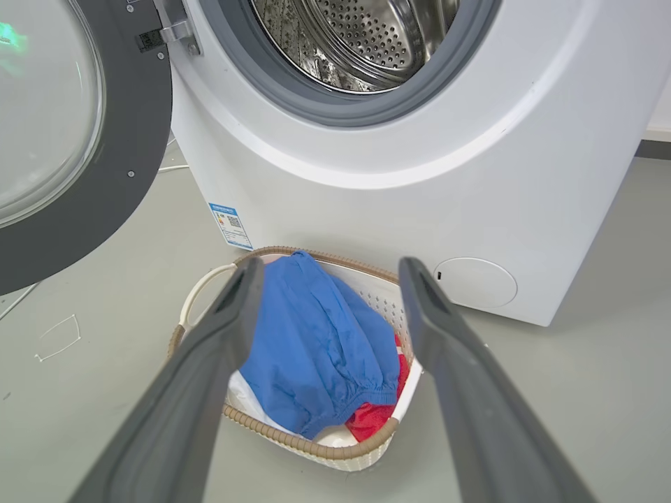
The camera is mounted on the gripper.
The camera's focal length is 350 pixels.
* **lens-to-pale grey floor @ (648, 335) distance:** 0.52 m
